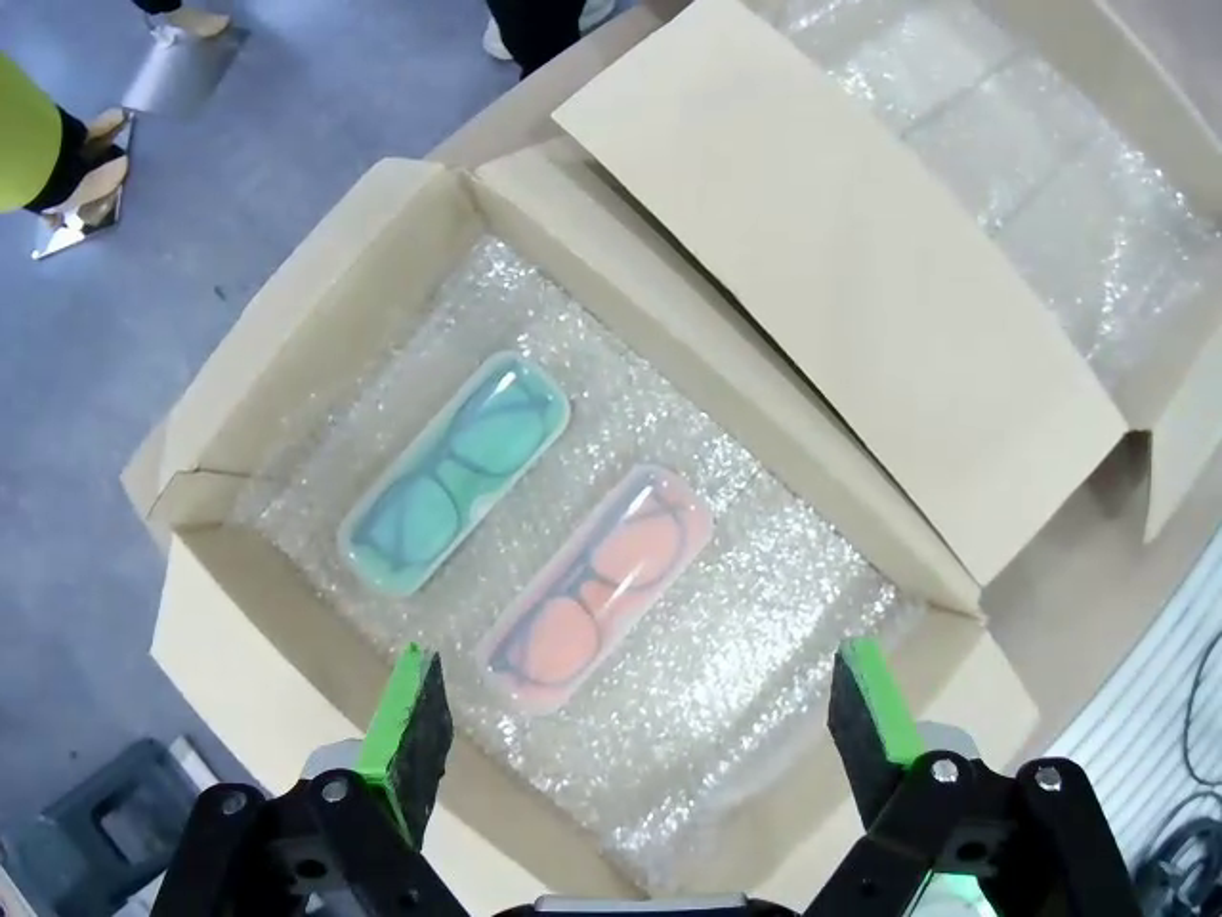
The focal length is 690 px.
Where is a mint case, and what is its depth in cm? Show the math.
Pixel: (457, 476)
Edge pixels: (360, 576), (545, 373)
Apparent span = sqrt((545 - 360)^2 + (576 - 373)^2) = 275 px
Real span: about 17.4 cm
Depth = focal length * real span / apparent span = 690 * 17.4 / 275 = 43.7 cm
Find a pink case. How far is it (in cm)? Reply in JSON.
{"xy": [596, 591], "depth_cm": 41.4}
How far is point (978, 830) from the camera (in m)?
0.084
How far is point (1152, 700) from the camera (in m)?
0.545
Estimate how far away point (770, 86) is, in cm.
33.9
